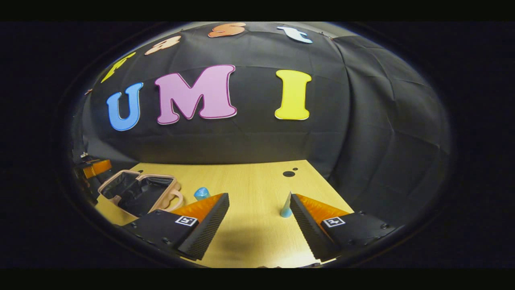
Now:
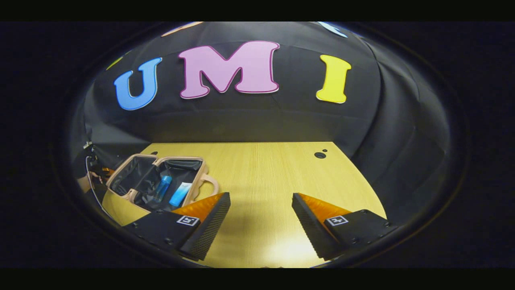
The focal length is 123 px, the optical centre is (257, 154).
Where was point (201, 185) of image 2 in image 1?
[172, 198]
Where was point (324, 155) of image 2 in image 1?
[293, 174]
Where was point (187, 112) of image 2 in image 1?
[164, 136]
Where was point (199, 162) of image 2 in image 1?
[172, 179]
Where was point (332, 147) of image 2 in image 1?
[304, 165]
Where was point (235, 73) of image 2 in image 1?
[198, 100]
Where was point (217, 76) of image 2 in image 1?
[184, 103]
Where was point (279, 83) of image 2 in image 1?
[237, 106]
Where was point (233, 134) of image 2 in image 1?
[204, 158]
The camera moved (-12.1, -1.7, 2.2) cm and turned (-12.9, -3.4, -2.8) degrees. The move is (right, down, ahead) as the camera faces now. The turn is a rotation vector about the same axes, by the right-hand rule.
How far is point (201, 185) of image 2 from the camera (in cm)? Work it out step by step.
Match in image 1: (172, 198)
Lens distortion: too large to triangulate
Depth by eye ≈ 35.5 cm
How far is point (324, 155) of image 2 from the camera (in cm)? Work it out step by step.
Match in image 1: (293, 174)
Lens distortion: too large to triangulate
Depth by eye ≈ 51.2 cm
